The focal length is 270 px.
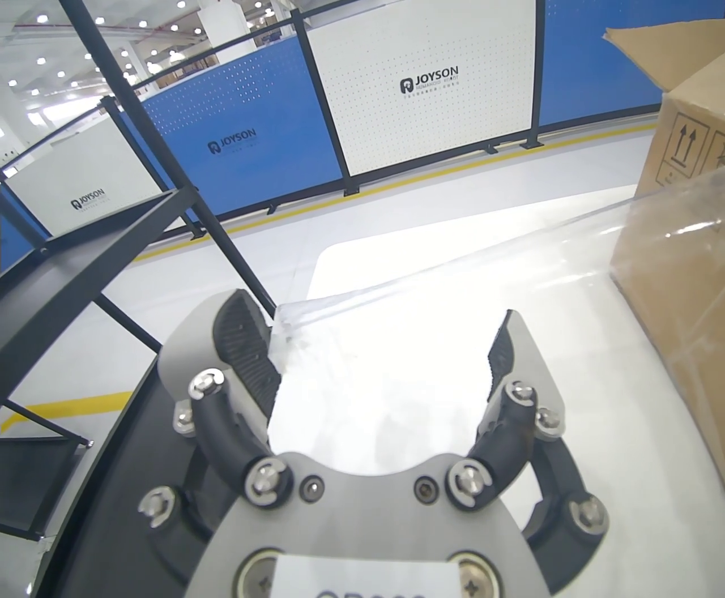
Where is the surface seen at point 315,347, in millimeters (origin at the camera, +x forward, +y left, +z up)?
(296, 59, -52)

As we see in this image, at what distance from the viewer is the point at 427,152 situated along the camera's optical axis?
2086 mm

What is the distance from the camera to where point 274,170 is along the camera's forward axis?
209.1cm

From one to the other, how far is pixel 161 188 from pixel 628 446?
9.140 ft

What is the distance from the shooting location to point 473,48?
1.65 metres

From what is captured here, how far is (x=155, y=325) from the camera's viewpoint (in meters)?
1.51

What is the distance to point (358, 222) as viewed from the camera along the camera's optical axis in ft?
5.97

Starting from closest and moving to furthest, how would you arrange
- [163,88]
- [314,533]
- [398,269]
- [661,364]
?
1. [314,533]
2. [661,364]
3. [398,269]
4. [163,88]

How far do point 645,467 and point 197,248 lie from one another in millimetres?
2642

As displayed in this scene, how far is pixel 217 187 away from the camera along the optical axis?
214.1cm

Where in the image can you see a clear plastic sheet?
[443, 270]

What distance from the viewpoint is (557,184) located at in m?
1.54

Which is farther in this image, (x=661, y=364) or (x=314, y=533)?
(x=661, y=364)

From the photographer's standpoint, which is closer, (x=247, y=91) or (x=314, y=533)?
(x=314, y=533)

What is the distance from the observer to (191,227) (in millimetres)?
2277

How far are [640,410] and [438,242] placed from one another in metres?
0.27

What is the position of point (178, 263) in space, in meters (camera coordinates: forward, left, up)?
(2.064, 1.492, 0.287)

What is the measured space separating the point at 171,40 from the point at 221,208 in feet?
6.87
